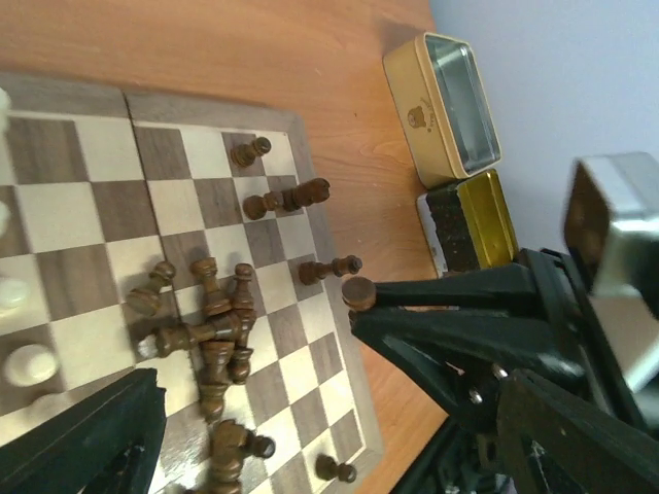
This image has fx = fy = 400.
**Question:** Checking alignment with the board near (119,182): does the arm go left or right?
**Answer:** Left, judging by the image.

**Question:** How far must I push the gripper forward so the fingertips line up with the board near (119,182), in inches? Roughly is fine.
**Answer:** Around 5 in to go.

